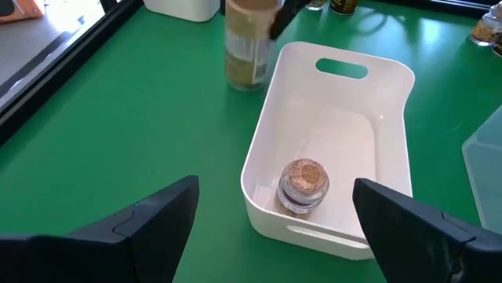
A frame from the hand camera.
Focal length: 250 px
Gust hitting the white bin at <332, 122> on its centre-facing side: would it move right or left in the photo?
=> right
Which half of the photo should I crop off to keep the part of the white bin at <332, 122>, right or left?
=> left
